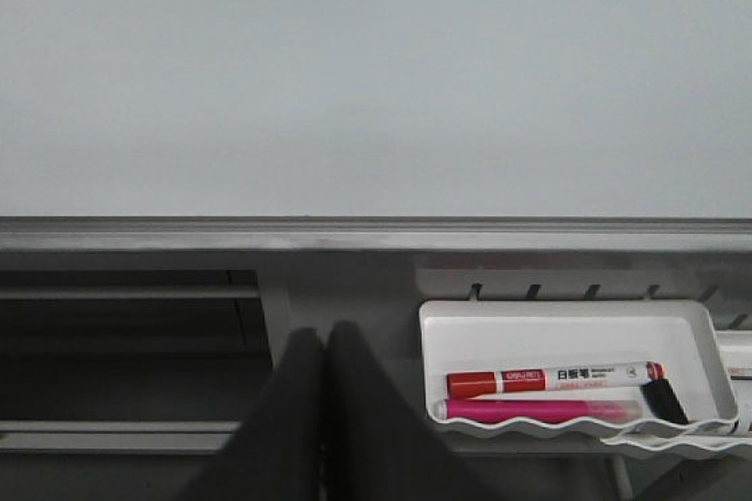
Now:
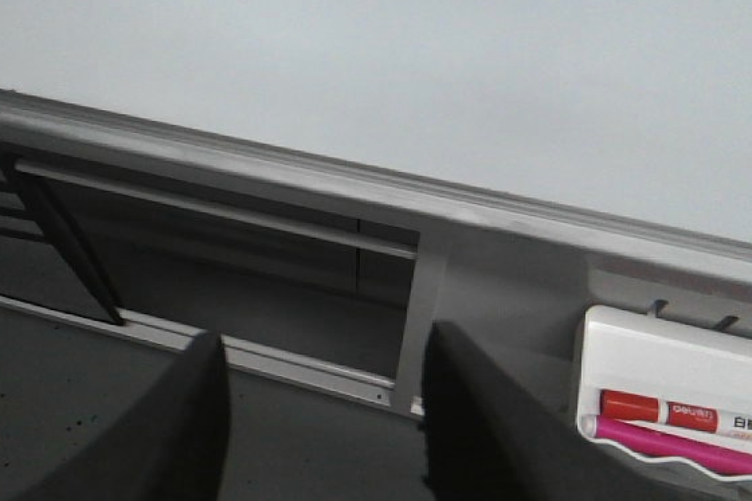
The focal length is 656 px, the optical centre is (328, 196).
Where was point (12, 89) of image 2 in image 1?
out of view
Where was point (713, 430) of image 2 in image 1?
[543, 387]
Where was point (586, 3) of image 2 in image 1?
[325, 45]
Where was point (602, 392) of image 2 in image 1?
[447, 377]
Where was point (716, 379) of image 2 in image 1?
[537, 342]
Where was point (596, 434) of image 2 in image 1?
[447, 415]
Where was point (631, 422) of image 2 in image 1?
[476, 397]
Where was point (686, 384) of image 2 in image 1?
[513, 353]
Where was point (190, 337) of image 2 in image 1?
[77, 434]
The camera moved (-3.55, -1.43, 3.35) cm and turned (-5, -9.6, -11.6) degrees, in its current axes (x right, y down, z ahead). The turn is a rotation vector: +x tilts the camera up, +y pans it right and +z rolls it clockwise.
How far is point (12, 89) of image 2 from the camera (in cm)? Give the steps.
In image 1: out of view, so can't triangulate
Estimated depth: about 34.9 cm
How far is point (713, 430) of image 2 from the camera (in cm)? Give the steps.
In image 1: (543, 387)
Lens distortion: small
With the camera's turn undone = (543, 387) rotated by (5, 9.6, 11.6) degrees = (625, 389)
Disparity in x = 625 - 713 = -88 px
Pixels from centre = 625 - 328 = 297 px
Depth = (focal length * move right - pixels from centre * move ahead) / disparity = (656 * (-3.55) - 297 * 3.35) / (-88) = (-2328.8 - 994.95) / (-88) = -3323.75 / (-88) = 37.8 cm
